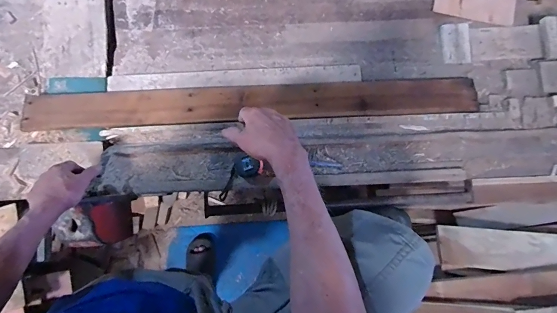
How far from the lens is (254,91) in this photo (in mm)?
773

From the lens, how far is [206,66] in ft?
2.671

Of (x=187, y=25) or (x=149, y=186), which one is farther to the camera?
(x=187, y=25)

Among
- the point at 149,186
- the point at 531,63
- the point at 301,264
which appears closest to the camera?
the point at 301,264

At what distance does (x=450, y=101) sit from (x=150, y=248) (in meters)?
1.225

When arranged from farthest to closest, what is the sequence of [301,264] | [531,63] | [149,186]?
[531,63] → [149,186] → [301,264]

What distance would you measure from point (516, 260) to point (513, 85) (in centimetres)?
44.0

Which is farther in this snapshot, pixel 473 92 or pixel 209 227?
pixel 209 227

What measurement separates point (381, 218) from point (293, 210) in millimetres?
142

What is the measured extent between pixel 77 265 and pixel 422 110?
111.6cm

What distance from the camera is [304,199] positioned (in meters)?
0.406

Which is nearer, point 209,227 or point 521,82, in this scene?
point 521,82

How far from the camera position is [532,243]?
80.1 cm

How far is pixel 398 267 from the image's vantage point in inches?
15.72

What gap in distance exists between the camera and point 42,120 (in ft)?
2.467

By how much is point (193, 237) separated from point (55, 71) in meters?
0.825

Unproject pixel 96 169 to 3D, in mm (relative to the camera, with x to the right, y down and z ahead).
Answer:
(-378, 27, 656)

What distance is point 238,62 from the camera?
2.691ft

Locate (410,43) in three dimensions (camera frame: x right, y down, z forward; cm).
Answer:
(35.1, -30.1, 84.0)

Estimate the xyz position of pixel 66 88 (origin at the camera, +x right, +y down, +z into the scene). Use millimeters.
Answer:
(-530, -169, 788)

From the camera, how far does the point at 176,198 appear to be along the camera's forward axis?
1.373 m

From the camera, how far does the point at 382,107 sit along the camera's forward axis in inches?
30.46

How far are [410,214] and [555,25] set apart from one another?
0.615 m
